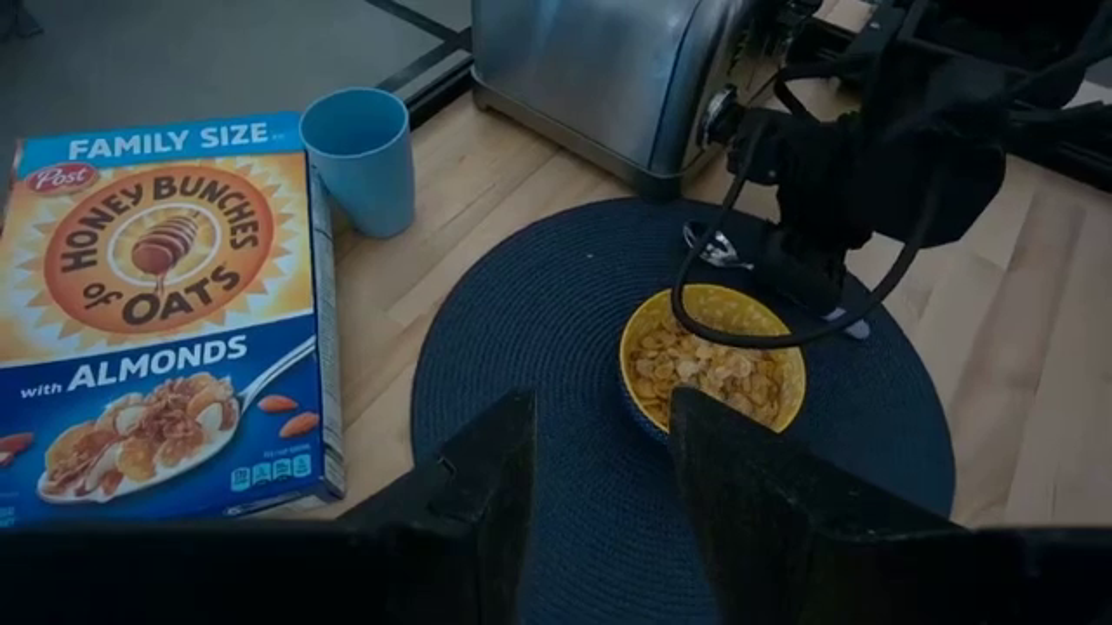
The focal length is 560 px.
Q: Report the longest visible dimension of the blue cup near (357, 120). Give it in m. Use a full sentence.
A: In the real world, the longest dimension of the blue cup near (357, 120) is about 0.112m.
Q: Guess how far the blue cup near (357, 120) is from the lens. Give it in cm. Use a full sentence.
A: The camera is separated from the blue cup near (357, 120) by 44.3cm.
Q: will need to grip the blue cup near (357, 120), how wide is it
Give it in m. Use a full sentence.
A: Edge to edge, the blue cup near (357, 120) spans 0.070m.
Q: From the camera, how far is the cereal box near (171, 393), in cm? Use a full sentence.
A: The camera sees the cereal box near (171, 393) at a depth of 34.3cm.
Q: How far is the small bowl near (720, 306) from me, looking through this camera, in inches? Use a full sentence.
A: The small bowl near (720, 306) appears at a camera distance of 15.8in.
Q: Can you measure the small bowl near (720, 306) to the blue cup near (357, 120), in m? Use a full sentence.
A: The actual distance between the small bowl near (720, 306) and the blue cup near (357, 120) is close to 0.315m.
